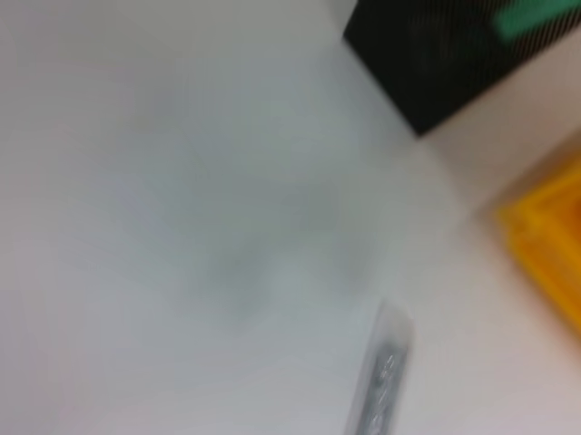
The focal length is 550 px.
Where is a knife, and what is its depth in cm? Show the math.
Pixel: (381, 381)
Endpoints: (362, 367), (402, 377)
Apparent span = √((402 − 362)² + (377 − 367)²) = 41 px
True span ≈ 2.1 cm
Depth = focal length × true span / apparent span = 550 × 2.1 / 41 = 28.2 cm
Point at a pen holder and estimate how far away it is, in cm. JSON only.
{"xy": [445, 54], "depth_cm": 22.4}
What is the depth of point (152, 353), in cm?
26.7
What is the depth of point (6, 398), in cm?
25.7
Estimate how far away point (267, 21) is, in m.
0.293
